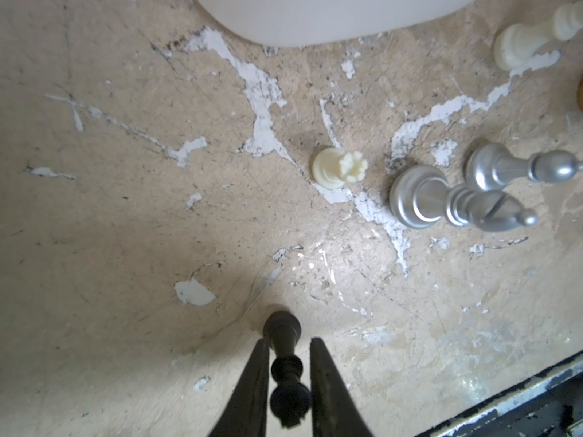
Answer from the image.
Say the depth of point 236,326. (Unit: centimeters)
Its depth is about 11.9cm.
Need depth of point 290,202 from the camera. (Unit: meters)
About 0.116m.
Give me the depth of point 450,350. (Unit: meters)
I'd estimate 0.148m.
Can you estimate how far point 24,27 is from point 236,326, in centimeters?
They're about 13.7cm apart.
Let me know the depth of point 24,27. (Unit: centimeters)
8.7cm, roughly.
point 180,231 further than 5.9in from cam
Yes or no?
No.
